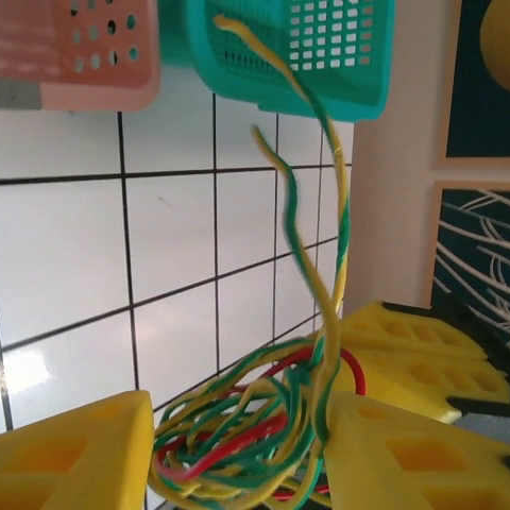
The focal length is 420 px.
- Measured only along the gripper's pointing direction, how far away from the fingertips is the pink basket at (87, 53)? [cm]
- 19.1 cm
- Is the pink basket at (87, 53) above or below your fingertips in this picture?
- above
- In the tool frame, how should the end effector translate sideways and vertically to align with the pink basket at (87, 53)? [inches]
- 3.3 in to the left; 2.8 in up
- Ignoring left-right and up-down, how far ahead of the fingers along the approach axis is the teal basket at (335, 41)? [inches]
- 14.8 in
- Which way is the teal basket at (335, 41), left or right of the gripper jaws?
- right
